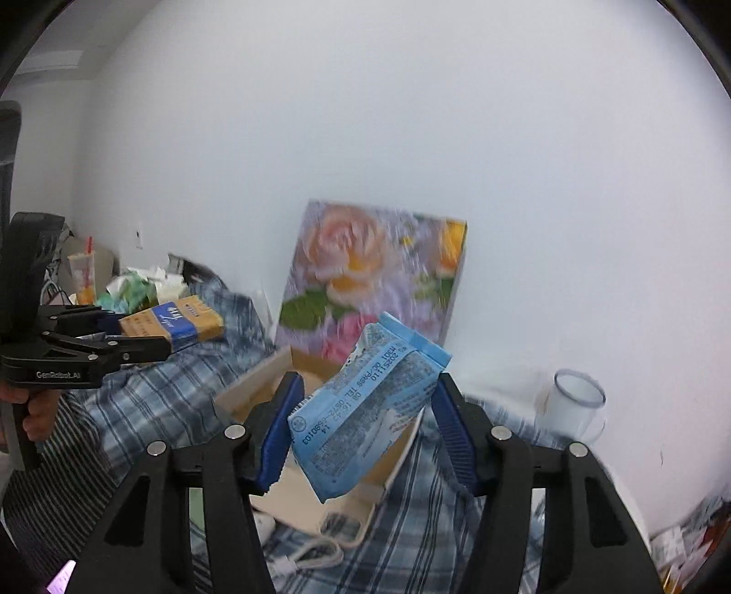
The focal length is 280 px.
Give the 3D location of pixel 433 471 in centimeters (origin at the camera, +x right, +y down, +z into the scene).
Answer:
(8.3, 20.1, 28.9)

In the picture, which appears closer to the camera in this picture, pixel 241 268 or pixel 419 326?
pixel 419 326

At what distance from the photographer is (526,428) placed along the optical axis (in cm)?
33.9

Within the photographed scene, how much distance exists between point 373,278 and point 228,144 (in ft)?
1.750

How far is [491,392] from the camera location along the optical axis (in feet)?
1.612

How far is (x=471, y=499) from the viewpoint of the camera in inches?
9.48

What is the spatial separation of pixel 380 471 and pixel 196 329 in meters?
0.249

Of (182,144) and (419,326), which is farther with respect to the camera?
(182,144)

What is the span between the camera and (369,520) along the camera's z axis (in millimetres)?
224

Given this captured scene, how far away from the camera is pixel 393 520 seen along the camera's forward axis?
0.229 metres

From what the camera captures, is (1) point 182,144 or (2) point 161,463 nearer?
(2) point 161,463

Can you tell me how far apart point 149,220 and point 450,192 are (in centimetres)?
100.6

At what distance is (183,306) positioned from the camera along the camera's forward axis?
0.209 m

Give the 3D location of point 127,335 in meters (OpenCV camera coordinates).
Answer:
(-0.174, 0.022, 0.150)

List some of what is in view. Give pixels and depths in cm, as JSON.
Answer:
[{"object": "light blue tissue packet", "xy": [365, 411], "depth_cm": 10.0}, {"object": "cardboard box", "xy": [256, 392], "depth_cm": 38.7}]

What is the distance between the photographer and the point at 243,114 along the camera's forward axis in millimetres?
538

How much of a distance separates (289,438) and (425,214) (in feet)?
1.346

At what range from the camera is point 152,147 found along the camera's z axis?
27.29 inches
